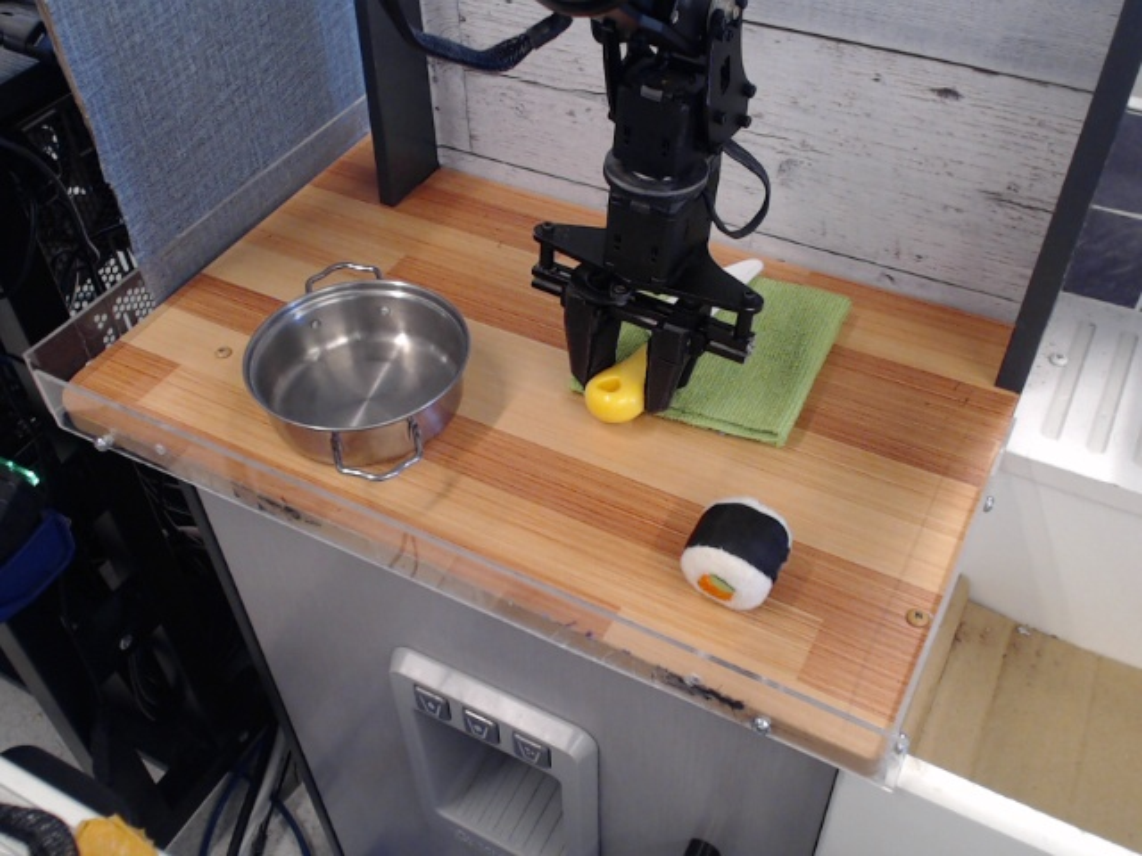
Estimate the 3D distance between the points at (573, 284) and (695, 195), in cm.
7.3
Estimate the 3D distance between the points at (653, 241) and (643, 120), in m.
0.050
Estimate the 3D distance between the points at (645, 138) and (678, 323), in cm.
8.0
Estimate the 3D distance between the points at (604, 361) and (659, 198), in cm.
11.1
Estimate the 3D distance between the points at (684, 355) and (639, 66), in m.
0.115
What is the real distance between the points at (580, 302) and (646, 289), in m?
0.033
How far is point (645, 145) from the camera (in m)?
0.400
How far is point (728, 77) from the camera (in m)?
0.387
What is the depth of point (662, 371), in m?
0.459
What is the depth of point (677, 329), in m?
0.442
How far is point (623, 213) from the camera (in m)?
0.423
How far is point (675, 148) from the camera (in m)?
0.394
